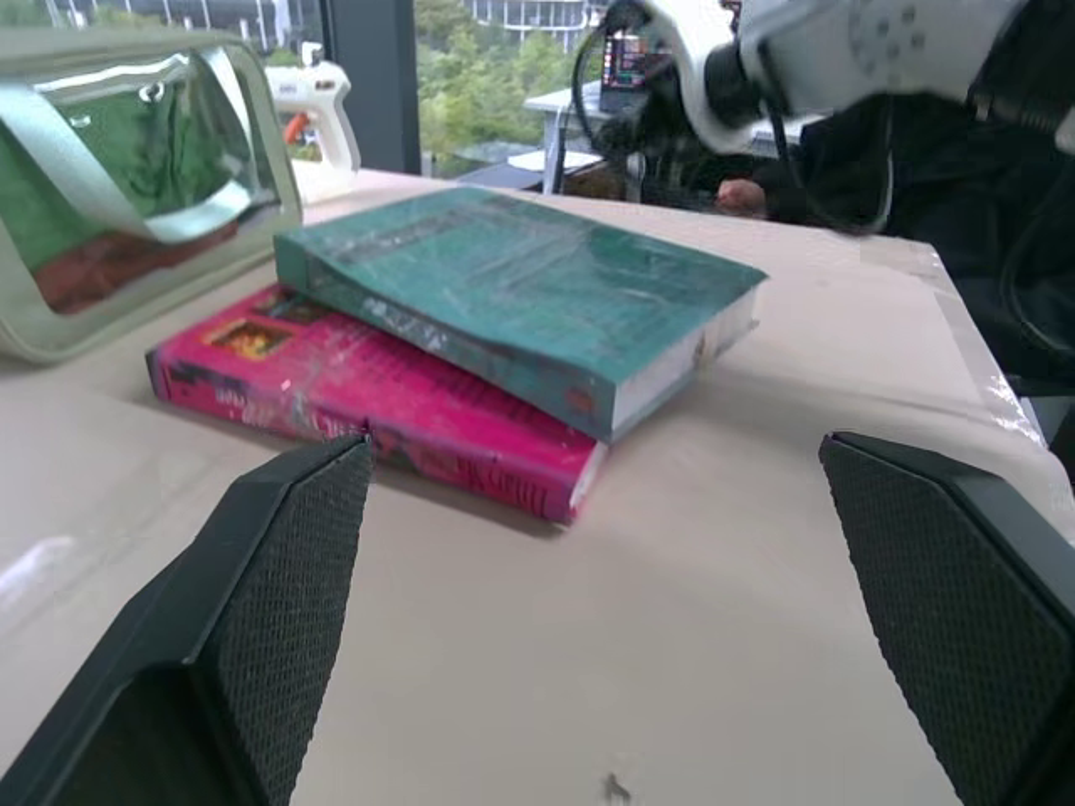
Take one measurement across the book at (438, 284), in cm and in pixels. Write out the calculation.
True size ≈ 25.6 cm
Endpoints: (278, 237), (705, 362)
Size in the image = √((705 − 278)² + (362 − 237)²) = 445 px
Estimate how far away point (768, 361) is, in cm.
40.2
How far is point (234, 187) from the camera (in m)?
0.458
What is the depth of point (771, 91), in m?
0.317
